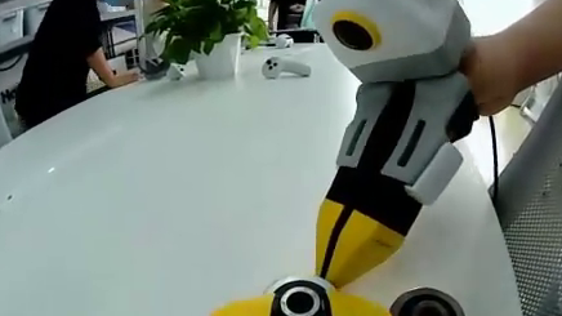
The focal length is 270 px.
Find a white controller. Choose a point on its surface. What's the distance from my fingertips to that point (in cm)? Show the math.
Where the fingertips would meet: at (316, 298), depth ≈ 11.6 cm
White controller: at (276, 66), depth ≈ 66.2 cm
Ahead = object depth − fingertip depth = 66.2 − 11.6 = 54.6 cm
Right of the fingertips ≈ -8.6 cm
Down from the fingertips ≈ -32.6 cm
Distance = √(ahead² + right² + down²) = √(54.6² + (-8.6)² + (-32.6)²) = 64.2 cm
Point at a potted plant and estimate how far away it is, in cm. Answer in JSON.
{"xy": [204, 23], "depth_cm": 61.1}
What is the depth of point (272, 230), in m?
0.196
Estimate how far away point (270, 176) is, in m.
0.262
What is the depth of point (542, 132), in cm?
18.1
